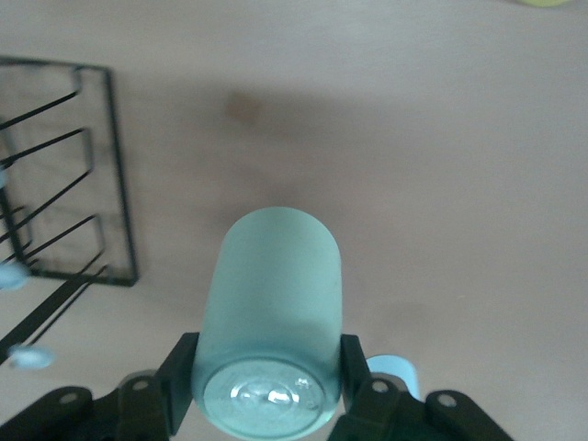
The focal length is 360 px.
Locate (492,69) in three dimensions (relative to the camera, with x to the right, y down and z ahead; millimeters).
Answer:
(162, -126, 291)

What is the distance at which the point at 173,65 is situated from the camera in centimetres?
30.1

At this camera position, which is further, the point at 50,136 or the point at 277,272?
the point at 50,136

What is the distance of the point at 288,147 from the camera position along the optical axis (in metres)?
0.33

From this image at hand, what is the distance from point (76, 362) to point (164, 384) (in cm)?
44.9

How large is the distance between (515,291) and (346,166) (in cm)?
23.7

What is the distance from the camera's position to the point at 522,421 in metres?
0.48

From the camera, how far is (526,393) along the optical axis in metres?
0.45

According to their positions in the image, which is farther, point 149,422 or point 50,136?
point 50,136

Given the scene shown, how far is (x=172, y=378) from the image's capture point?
4.74 inches

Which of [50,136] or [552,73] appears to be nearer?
[552,73]

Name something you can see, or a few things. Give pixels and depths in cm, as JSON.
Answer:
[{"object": "mint cup", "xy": [271, 322], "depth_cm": 12.8}]

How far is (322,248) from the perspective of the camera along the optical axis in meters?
0.17

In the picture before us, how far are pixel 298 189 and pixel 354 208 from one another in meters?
0.06

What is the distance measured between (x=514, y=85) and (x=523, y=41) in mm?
33

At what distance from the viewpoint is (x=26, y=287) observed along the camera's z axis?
41.4cm

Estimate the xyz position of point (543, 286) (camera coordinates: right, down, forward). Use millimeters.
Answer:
(267, 70, 381)

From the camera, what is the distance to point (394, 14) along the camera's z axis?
0.28 meters
